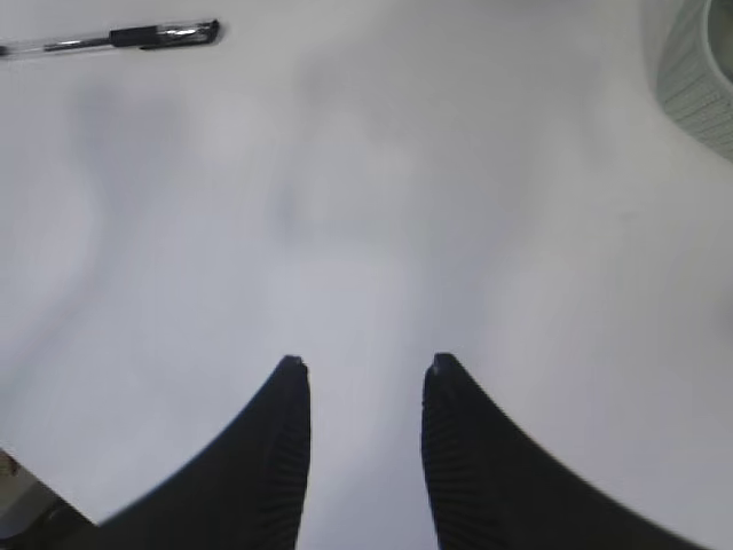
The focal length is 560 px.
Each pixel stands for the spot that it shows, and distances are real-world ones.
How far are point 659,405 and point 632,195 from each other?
0.379 feet

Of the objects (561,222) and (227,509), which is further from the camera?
(561,222)

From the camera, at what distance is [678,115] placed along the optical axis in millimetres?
297

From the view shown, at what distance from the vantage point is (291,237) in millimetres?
340

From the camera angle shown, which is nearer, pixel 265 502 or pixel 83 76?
pixel 265 502

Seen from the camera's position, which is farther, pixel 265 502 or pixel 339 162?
pixel 339 162

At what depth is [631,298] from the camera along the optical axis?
31.2 centimetres

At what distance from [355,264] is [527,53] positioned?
0.156 m

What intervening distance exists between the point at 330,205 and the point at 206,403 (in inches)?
5.65

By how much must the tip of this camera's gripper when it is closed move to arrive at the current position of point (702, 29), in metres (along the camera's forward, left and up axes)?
(0.103, -0.133, 0.114)

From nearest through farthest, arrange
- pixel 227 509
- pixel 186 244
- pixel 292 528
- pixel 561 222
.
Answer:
pixel 227 509 < pixel 292 528 < pixel 561 222 < pixel 186 244

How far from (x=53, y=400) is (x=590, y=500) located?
1.238 ft

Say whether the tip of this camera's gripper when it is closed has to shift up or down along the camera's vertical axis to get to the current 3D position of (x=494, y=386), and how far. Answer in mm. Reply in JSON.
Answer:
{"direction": "down", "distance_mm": 51}

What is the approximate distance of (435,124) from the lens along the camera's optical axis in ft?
1.078

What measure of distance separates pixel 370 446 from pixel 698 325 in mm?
194

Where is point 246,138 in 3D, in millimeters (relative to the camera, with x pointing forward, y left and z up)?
(345, 75, 71)

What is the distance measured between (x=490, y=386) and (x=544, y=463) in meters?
0.253

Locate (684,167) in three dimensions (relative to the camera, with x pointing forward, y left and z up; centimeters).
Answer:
(30.9, -17.2, 4.7)

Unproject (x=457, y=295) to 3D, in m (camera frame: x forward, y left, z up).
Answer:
(0.325, -0.052, -0.024)

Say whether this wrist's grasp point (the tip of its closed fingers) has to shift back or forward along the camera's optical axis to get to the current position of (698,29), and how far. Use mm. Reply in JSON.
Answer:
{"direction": "forward", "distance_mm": 108}

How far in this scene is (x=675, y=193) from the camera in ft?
1.016

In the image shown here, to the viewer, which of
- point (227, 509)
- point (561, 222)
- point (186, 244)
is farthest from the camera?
point (186, 244)

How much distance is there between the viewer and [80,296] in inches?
14.18

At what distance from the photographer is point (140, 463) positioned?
1.157 ft

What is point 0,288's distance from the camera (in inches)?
14.53

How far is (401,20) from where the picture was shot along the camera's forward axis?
332 millimetres

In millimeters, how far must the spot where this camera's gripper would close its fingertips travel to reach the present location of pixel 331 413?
226
